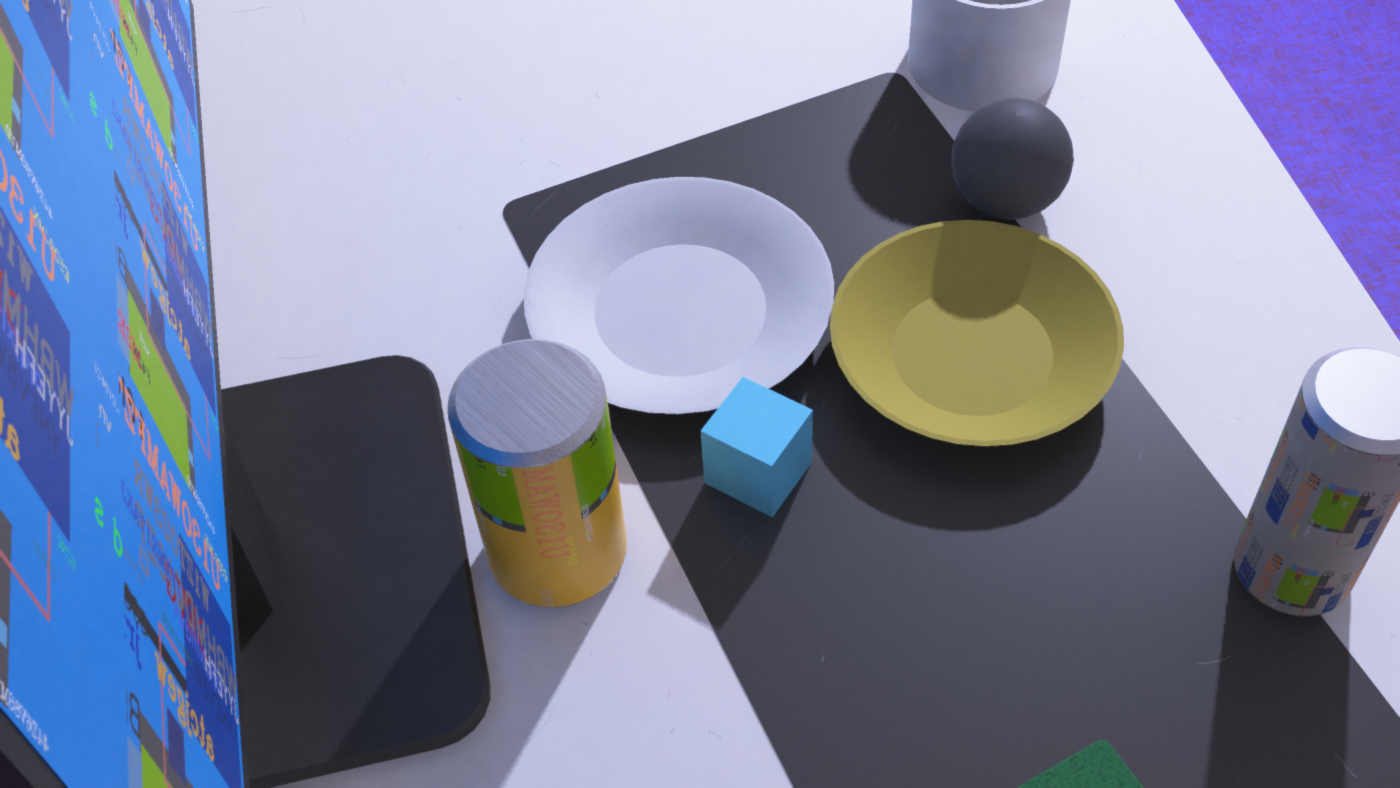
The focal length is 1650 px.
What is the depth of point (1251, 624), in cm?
74.0
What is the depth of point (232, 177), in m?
0.938
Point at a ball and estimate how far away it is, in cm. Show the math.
Position in the image: (1012, 158)
Edge pixels: (951, 158), (1073, 158)
Size in the image = 1073 - 951 = 122 px
Real size ≈ 6.2 cm
Distance = focal length * real size / size in the image = 1650 * 6.2 / 122 = 83.9 cm
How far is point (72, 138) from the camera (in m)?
0.519
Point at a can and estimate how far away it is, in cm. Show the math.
Position in the image: (540, 470)
Edge pixels: (469, 493), (614, 453)
Size in the image = sqrt((614 - 469)^2 + (493 - 453)^2) = 150 px
Real size ≈ 6.3 cm
Distance = focal length * real size / size in the image = 1650 * 6.3 / 150 = 69.3 cm
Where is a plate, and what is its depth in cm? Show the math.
Position in the image: (682, 291)
Edge pixels: (524, 295), (833, 295)
Size in the image = 833 - 524 = 309 px
Real size ≈ 15.8 cm
Distance = focal length * real size / size in the image = 1650 * 15.8 / 309 = 84.4 cm
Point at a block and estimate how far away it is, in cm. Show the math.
Position in the image: (757, 446)
Edge pixels: (731, 496), (781, 396)
Size in the image = sqrt((781 - 731)^2 + (496 - 396)^2) = 112 px
Real size ≈ 5.5 cm
Distance = focal length * real size / size in the image = 1650 * 5.5 / 112 = 81.0 cm
